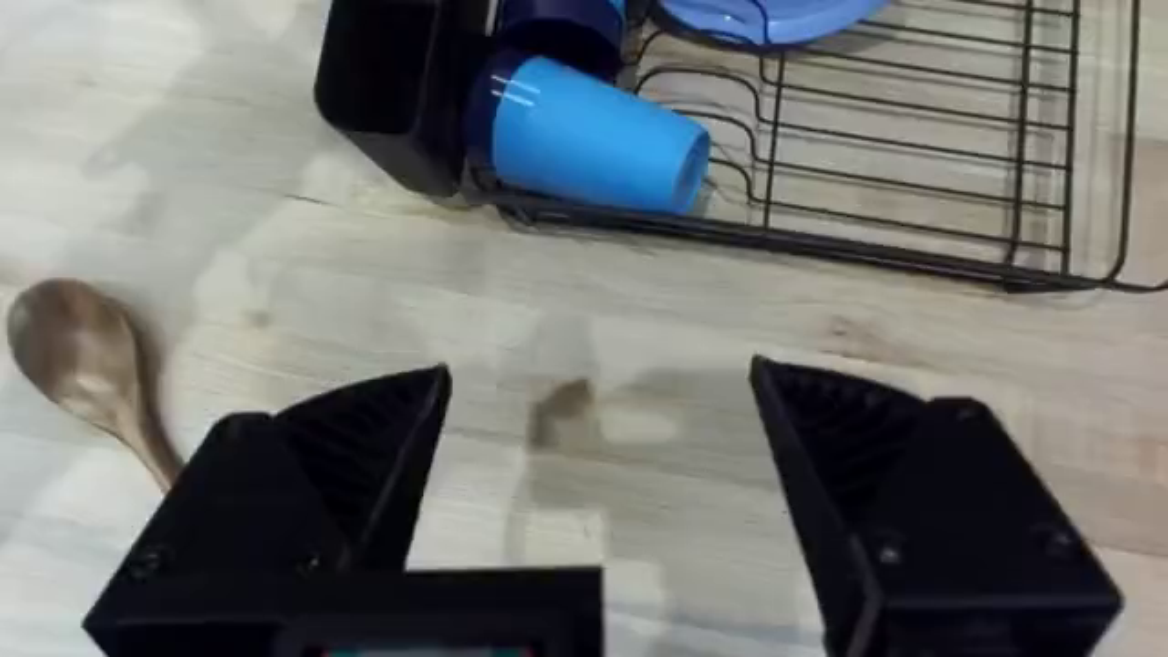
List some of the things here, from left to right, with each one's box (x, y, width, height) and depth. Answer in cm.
- wooden spoon: [7, 279, 174, 212], 42.2 cm
- black utensil holder: [316, 0, 171, 197], 38.4 cm
- black wire dish rack: [465, 0, 703, 292], 45.1 cm
- blue cup: [465, 51, 245, 163], 35.0 cm

